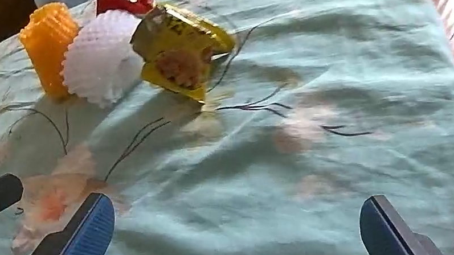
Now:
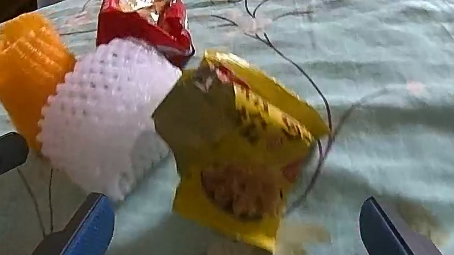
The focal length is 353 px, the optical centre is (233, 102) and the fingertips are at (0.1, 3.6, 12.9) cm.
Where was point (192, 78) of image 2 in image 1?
[149, 13]
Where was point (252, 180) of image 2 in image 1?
[185, 62]
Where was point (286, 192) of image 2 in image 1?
[206, 71]
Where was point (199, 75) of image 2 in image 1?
[153, 14]
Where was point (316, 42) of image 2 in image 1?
[237, 2]
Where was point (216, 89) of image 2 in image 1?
[162, 18]
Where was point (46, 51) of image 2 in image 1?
[64, 23]
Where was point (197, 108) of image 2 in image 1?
[151, 26]
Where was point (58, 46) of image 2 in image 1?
[71, 21]
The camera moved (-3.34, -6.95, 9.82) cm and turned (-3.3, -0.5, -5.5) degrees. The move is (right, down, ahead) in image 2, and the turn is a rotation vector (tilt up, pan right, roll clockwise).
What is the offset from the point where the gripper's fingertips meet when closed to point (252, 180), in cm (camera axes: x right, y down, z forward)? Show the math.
Match in image 1: (185, 62)
Lens distortion: small
Corrected for the turn = (185, 62) rotated by (3.3, 0.5, 5.5) degrees = (193, 37)
Disparity in y = 37 - 180 = -143 px
Pixels from centre = 37 - 102 = -65 px
Depth = (focal length * move down - pixels from centre * move ahead) / disparity = (353 * (-6.95) - (-65) * 9.82) / (-143) = (-2453.35 - (-638.3)) / (-143) = -1815.05 / (-143) = 12.7 cm
Right of the camera = (x - centre x) * depth / focal length = (252 - 233) * 12.7 / 353 = 0.7 cm
Down from the camera = (y - centre y) * depth / focal length = (180 - 102) * 12.7 / 353 = 2.8 cm
Offset = (right, down, depth) - fingertips = (0.7, 2.8, 12.7) - (0.1, 3.6, 12.9) = (0.6, -0.8, -0.2) cm
If I closed now, would that point be between the fingertips? yes
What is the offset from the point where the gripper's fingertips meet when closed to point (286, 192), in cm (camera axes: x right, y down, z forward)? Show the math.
Match in image 1: (206, 71)
Lens distortion: small
Corrected for the turn = (206, 71) rotated by (3.3, 0.5, 5.5) degrees = (213, 48)
Disparity in y = 48 - 192 = -144 px
Pixels from centre = 48 - 102 = -54 px
Depth = (focal length * move down - pixels from centre * move ahead) / disparity = (353 * (-6.95) - (-54) * 9.82) / (-144) = (-2453.35 - (-530.28)) / (-144) = -1923.07 / (-144) = 13.4 cm
Right of the camera ~ 2.1 cm
Down from the camera ~ 3.5 cm
Offset = (right, down, depth) - fingertips = (2.1, 3.5, 13.4) - (0.1, 3.6, 12.9) = (2.0, -0.1, 0.5) cm
If I closed now, would that point be between the fingertips? yes
